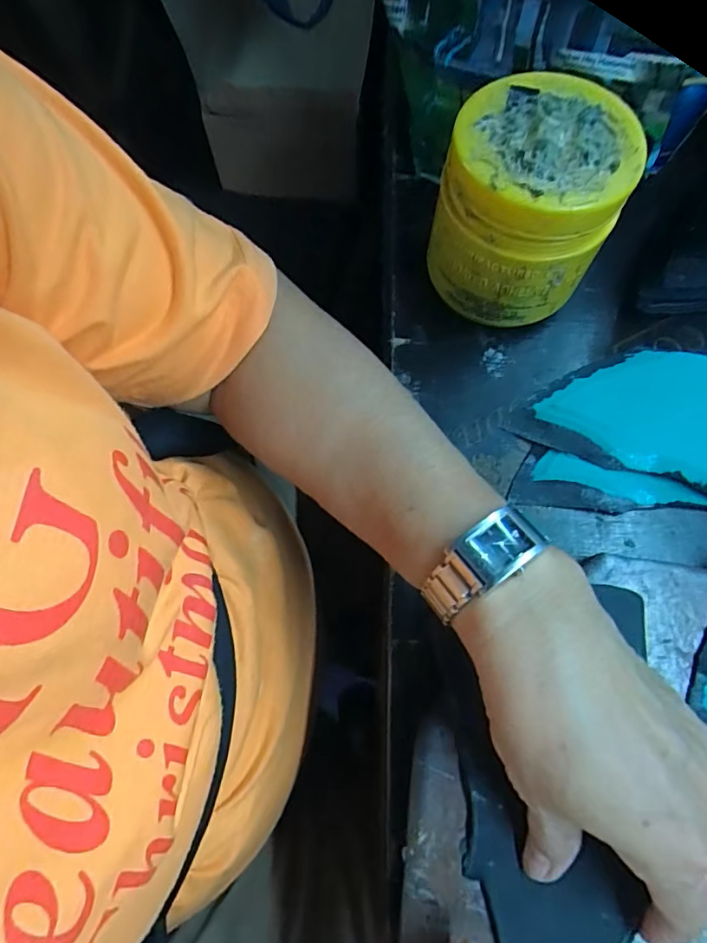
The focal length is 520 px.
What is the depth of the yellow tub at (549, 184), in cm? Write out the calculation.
Endpoints: (536, 71), (536, 323)
Actual size ≈ 13.8 cm
Size in pixels = 323 - 71 = 252 px
Depth = focal length × actual size / size in pixels = 520 × 13.8 / 252 = 28.5 cm
